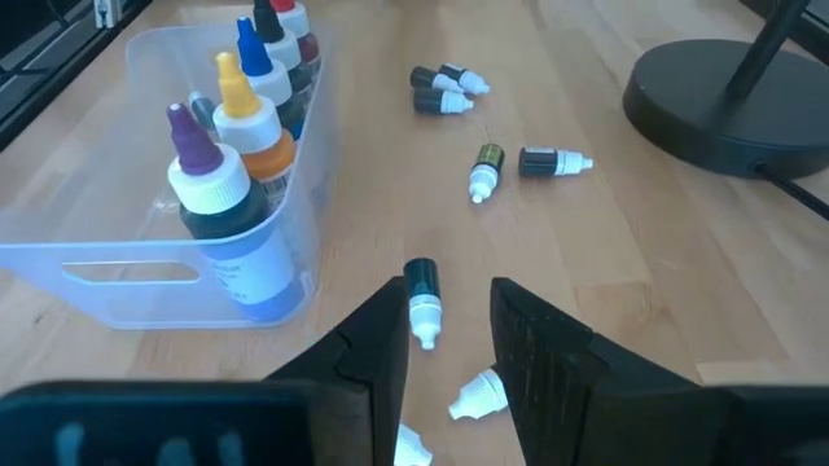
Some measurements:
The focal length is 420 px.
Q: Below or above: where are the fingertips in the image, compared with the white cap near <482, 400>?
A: Above.
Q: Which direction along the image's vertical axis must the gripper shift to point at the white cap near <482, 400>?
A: Down.
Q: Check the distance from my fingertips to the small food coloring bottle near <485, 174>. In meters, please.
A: 0.18 m.
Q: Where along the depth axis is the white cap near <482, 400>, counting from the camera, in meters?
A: 0.18 m.
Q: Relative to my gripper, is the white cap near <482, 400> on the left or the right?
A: Right.
